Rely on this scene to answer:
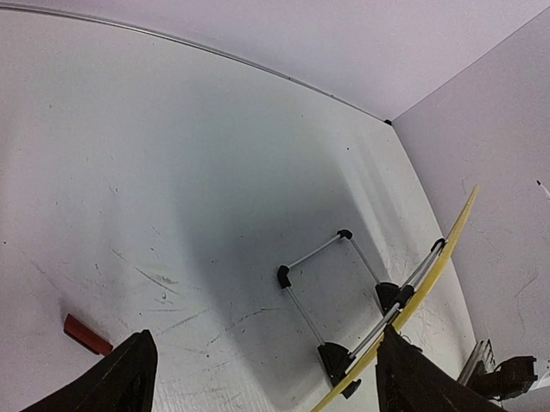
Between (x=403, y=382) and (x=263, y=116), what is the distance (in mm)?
419

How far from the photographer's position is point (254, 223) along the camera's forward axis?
334mm

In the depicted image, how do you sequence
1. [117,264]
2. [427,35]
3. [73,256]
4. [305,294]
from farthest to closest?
[427,35] > [305,294] > [117,264] > [73,256]

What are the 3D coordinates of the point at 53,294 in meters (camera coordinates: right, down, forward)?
(-0.168, 0.069, 0.174)

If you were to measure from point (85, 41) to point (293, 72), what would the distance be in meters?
0.430

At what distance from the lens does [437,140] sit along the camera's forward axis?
2.579ft

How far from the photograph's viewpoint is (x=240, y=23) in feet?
1.448

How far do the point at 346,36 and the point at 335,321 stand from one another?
1.743ft

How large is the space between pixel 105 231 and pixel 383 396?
235 millimetres

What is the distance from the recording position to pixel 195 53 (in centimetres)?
41.0

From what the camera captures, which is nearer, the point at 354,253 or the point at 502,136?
the point at 354,253

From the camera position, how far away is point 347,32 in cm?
51.5

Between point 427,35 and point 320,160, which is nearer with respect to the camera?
point 320,160

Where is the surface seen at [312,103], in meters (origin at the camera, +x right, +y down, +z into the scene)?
(0.078, -0.209, 0.571)

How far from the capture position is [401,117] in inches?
34.39

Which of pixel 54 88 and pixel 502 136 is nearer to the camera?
pixel 54 88

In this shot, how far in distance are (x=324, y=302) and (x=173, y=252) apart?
0.195 m

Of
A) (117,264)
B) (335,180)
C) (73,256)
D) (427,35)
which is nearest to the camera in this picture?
(73,256)

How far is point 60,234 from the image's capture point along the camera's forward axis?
196 millimetres

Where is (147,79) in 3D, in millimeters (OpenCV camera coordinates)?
(-161, -159, 325)

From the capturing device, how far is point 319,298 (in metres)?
0.345

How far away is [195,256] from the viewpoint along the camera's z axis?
0.885 ft

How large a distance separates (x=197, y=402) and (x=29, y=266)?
0.176 meters
